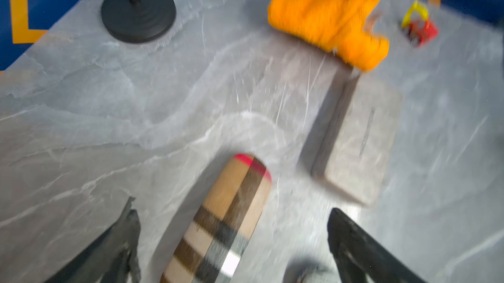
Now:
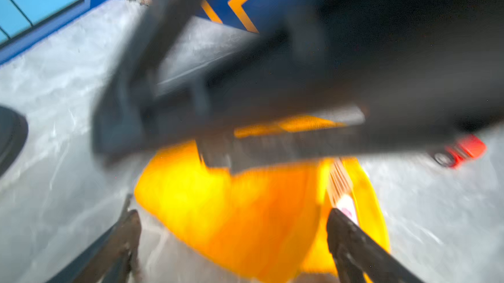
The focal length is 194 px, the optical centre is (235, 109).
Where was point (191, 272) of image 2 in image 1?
[286, 73]
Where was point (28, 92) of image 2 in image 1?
out of view
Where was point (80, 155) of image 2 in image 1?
[213, 20]
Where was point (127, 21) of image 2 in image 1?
out of view
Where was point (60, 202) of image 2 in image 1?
[212, 41]
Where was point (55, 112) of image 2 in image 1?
out of view
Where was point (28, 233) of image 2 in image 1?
[201, 52]
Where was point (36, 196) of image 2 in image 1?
[197, 37]
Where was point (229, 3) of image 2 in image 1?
out of view
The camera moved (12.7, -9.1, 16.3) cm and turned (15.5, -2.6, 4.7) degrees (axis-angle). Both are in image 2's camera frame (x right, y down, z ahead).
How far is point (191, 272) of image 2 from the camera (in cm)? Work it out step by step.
Match in image 1: (286, 73)
Lens distortion: small, but non-square pixels can throw off triangulation
Depth by eye ≈ 14.4 cm
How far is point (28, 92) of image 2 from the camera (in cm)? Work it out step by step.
Match in image 1: out of view, so can't triangulate
Depth by eye ≈ 24.5 cm
